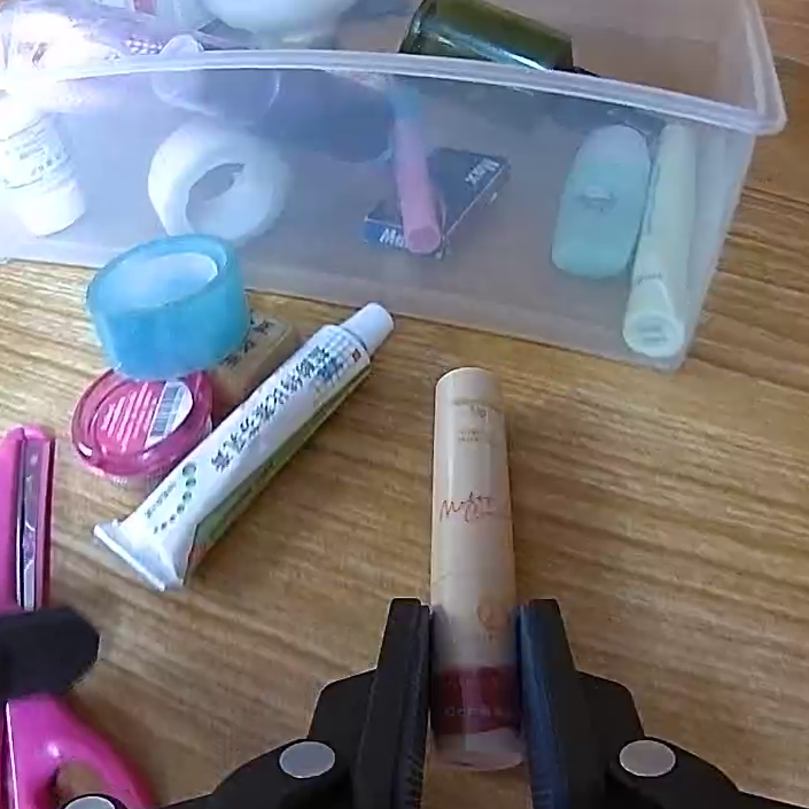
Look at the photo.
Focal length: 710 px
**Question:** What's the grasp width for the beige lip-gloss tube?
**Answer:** 0.015 metres.

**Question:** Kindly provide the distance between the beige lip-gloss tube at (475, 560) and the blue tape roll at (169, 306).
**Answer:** 0.086 metres.

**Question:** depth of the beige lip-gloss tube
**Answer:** 0.125 metres.

